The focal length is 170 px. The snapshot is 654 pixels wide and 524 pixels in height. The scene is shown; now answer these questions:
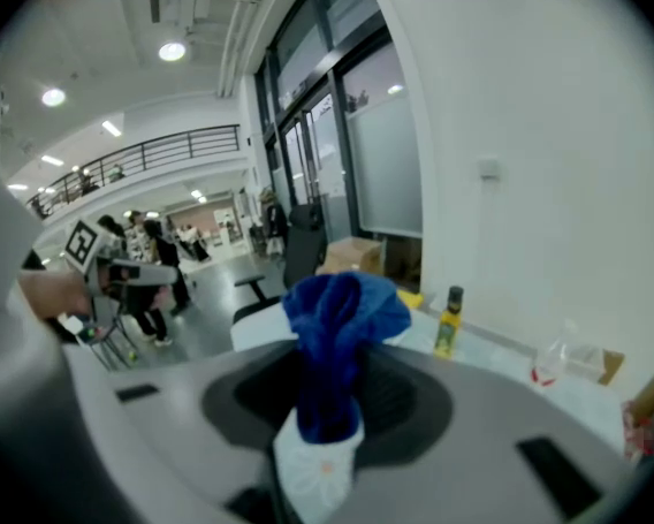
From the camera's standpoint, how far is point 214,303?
239.1 centimetres

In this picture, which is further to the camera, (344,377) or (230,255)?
(230,255)

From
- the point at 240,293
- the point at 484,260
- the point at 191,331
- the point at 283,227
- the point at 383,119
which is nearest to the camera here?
the point at 484,260

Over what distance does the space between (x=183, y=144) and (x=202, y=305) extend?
4.204 m

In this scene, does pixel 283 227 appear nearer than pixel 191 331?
No

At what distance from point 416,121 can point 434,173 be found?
32.5 cm

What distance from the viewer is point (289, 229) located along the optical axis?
130.6 cm

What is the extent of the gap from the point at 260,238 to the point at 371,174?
334.0 centimetres

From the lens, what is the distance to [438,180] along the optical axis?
2.635 ft

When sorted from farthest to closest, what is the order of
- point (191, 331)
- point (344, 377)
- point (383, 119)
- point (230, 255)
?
1. point (230, 255)
2. point (191, 331)
3. point (383, 119)
4. point (344, 377)

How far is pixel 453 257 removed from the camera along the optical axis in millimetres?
877

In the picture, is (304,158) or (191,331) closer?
(191,331)

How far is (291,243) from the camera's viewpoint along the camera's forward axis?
1.250 meters

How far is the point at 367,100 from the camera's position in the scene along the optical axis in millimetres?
1235

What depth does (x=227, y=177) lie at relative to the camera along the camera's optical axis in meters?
4.393

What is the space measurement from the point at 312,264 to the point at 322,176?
1.684m

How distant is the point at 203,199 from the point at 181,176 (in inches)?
37.38

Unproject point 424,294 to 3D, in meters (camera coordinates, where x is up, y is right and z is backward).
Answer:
(-0.231, 0.683, -1.119)

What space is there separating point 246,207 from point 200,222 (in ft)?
4.885

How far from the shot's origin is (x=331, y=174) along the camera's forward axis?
2037 mm

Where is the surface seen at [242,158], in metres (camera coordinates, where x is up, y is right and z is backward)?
(2.861, -2.356, -4.068)

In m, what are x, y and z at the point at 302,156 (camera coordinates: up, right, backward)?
(1.600, -0.375, -2.346)

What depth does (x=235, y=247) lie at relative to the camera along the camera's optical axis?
15.715ft
